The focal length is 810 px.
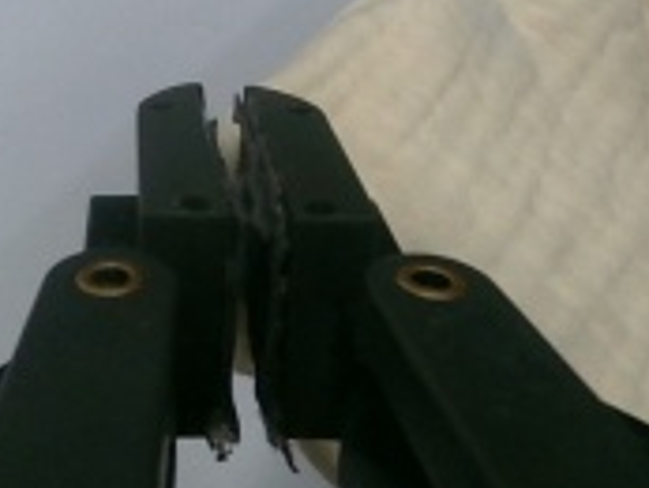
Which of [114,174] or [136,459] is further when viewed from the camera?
[114,174]

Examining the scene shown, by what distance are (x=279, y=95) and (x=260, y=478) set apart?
0.503ft

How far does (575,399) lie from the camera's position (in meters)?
0.066

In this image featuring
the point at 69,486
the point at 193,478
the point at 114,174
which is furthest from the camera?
the point at 114,174

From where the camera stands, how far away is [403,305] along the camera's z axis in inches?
2.95

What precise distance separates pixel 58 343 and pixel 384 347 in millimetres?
28

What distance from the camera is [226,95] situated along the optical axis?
0.991 ft

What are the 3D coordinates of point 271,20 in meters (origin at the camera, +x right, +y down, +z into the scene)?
(-0.021, -0.089, 0.320)

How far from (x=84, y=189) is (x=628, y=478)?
0.801ft

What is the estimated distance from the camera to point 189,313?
0.085 meters

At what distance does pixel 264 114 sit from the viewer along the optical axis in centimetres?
10.5

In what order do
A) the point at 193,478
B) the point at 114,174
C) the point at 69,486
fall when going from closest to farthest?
the point at 69,486 < the point at 193,478 < the point at 114,174

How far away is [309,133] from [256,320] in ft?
0.080

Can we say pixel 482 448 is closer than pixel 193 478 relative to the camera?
Yes

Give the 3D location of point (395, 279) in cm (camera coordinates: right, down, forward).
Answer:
(0.6, 0.3, 7.8)

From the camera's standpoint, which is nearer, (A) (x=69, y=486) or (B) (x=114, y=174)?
(A) (x=69, y=486)

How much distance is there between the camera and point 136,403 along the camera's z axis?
6.1 cm

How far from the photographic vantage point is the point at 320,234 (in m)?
0.082

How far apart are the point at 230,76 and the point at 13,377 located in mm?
256

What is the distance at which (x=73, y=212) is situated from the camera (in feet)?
0.898

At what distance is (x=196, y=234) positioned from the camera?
83 millimetres

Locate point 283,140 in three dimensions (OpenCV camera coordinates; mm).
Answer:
(-5, -12, 98)

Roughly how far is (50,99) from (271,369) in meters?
0.239
